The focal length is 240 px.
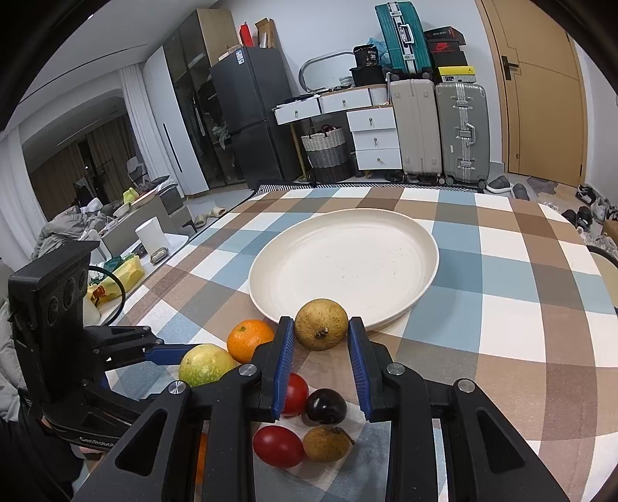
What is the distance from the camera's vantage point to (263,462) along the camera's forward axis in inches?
4.62

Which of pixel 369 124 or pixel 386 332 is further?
pixel 369 124

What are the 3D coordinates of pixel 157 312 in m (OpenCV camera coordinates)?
(-0.237, 0.065, 0.281)

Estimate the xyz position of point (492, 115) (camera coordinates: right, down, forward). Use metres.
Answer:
(1.401, -1.236, 1.235)

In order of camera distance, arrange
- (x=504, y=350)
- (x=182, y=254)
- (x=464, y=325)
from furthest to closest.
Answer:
1. (x=182, y=254)
2. (x=464, y=325)
3. (x=504, y=350)

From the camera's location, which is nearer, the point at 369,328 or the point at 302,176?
the point at 369,328

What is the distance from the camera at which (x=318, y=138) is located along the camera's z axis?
1620mm

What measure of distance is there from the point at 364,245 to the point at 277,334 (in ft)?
0.65

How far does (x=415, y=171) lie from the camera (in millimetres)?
1516

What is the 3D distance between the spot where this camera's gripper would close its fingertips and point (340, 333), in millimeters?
18

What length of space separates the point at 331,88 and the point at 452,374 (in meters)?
1.98

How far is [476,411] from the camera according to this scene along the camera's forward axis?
5.3cm

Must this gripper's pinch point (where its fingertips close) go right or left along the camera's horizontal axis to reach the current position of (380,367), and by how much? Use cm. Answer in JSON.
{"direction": "right", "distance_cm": 2.2}

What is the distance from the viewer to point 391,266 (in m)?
0.24

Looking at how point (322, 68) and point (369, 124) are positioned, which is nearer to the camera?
point (369, 124)

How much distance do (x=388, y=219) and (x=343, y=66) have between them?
6.675 feet

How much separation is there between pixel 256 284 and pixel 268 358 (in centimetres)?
16.4

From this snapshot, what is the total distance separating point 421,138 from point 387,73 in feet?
1.75

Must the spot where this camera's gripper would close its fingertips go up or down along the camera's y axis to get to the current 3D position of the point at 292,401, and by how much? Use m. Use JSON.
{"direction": "down", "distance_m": 0.049}

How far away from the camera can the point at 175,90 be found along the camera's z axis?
1856 millimetres

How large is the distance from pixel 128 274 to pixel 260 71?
6.503ft

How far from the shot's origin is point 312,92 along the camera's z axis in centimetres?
172.5

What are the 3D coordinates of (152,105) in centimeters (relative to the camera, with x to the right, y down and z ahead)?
(-239.2, -232.1, 212.8)

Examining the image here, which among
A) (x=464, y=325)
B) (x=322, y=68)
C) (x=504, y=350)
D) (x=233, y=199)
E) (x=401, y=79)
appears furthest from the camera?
(x=233, y=199)

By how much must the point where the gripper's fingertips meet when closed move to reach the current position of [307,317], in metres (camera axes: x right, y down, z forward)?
(-0.007, -0.012, -0.014)

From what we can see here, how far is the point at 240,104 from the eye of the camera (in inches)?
66.50

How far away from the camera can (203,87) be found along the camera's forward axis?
173.9cm
